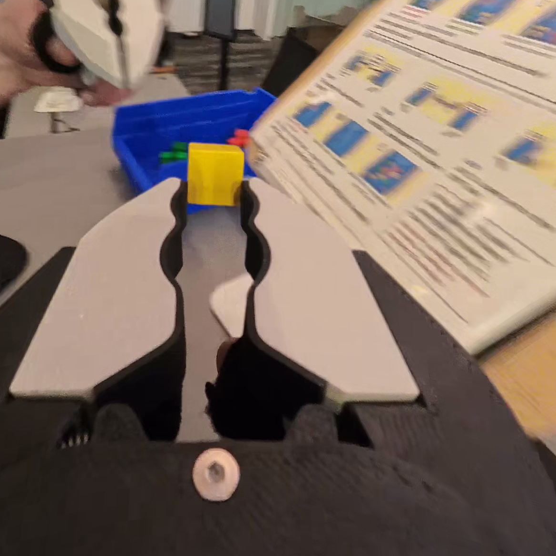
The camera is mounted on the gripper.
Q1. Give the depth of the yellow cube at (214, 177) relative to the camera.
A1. 5 in

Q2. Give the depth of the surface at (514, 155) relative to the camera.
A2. 10 in

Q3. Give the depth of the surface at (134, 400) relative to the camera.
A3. 3 in

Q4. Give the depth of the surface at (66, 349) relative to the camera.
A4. 3 in

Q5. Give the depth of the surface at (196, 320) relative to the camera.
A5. 17 in

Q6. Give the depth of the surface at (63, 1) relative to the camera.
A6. 7 in

